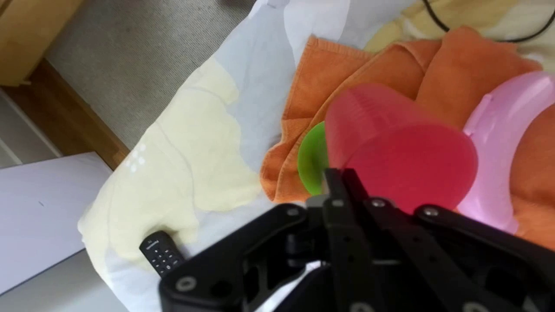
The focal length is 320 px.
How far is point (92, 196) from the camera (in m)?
1.135
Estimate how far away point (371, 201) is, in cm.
12.8
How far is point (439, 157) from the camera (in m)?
0.174
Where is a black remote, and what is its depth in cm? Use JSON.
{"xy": [158, 248], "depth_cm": 50.4}
